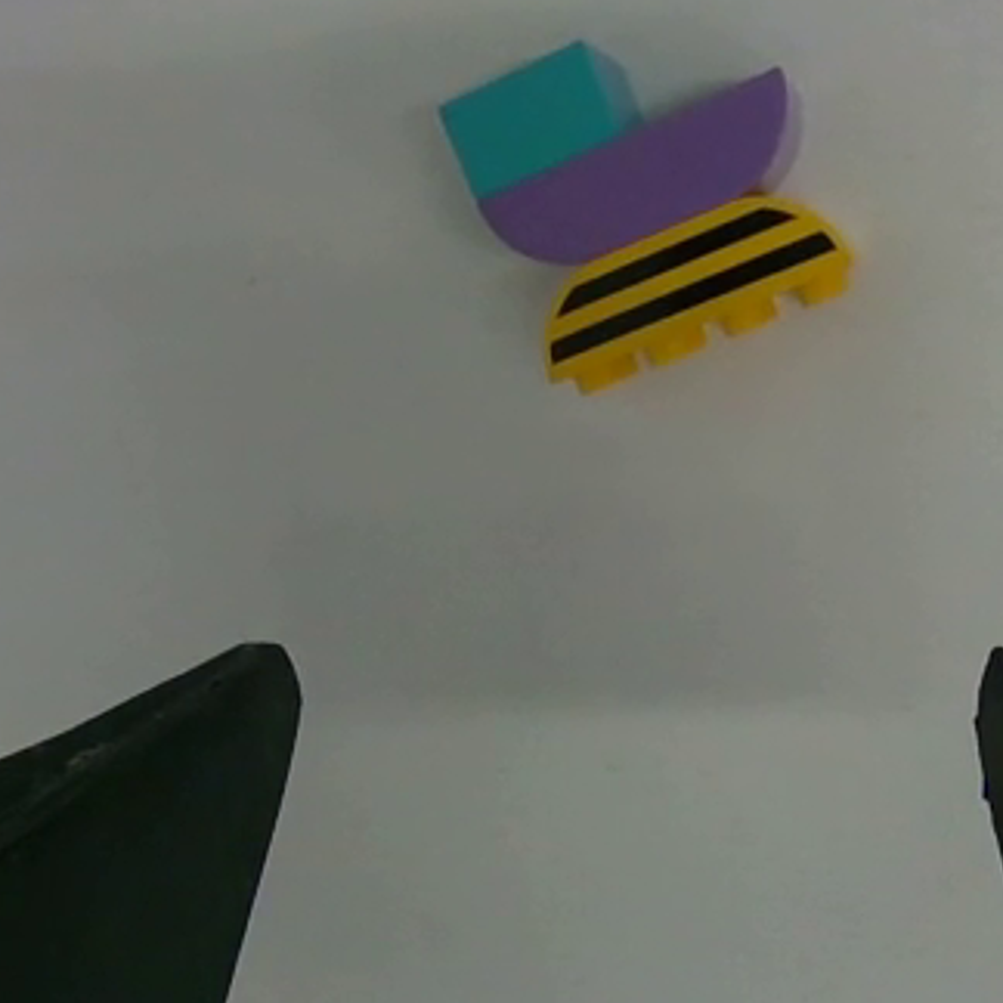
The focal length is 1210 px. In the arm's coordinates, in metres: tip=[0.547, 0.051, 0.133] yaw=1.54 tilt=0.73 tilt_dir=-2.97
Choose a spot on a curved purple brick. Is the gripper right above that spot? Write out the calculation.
Curved purple brick: pixel (679, 165)
Where the gripper would land: (755, 516)
Offset right in the picture ≈ -0.009 m
Offset up in the picture ≈ 0.071 m
Picture right, in the arm's axes = (cos(yaw), sin(yaw)) = (cos(1.54), sin(1.54)) = (0.031, 1.000)
Picture up, in the arm's axes = (-sin(yaw), cos(yaw)) = (-1.000, 0.031)
Move = offset right * picture right + offset up * picture up = -0.009 * (0.031, 1.000) + 0.071 * (-1.000, 0.031) = (-0.071, -0.007) m
Goal = tip + move = (0.547, 0.051) + (-0.071, -0.007) = (0.476, 0.044) m
Distance to move = sqrt((-0.071)^2 + (-0.007)^2) = 0.071 m
Lined up (within 0.02 m)? 0.071 >= 0.02, so no
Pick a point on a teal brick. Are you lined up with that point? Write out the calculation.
Teal brick: pixel (561, 103)
Where the gripper would land: (755, 516)
Offset right in the picture ≈ -0.032 m
Offset up in the picture ≈ 0.082 m
Picture right, in the arm's axes = (cos(yaw), sin(yaw)) = (cos(1.54), sin(1.54)) = (0.031, 1.000)
Picture up, in the arm's axes = (-sin(yaw), cos(yaw)) = (-1.000, 0.031)
Move = offset right * picture right + offset up * picture up = -0.032 * (0.031, 1.000) + 0.082 * (-1.000, 0.031) = (-0.083, -0.029) m
Goal = tip + move = (0.547, 0.051) + (-0.083, -0.029) = (0.464, 0.022) m
Distance to move = sqrt((-0.083)^2 + (-0.029)^2) = 0.088 m
Lined up (within 0.02 m)? 0.088 >= 0.02, so no
